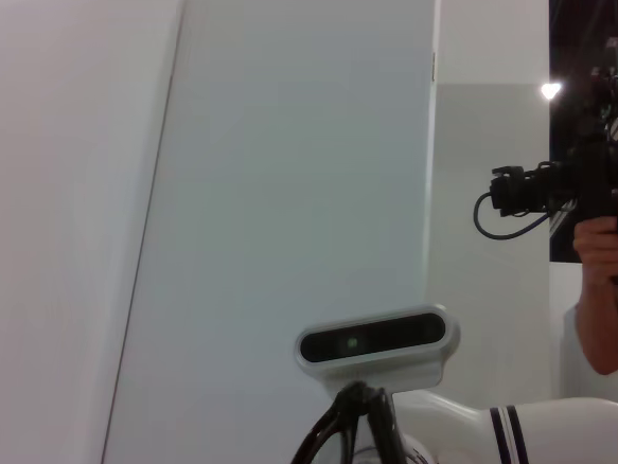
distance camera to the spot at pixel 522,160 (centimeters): 202
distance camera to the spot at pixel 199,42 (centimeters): 94
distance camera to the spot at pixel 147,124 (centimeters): 87
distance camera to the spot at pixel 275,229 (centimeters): 84
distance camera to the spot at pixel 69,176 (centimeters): 71
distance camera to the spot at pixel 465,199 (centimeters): 199
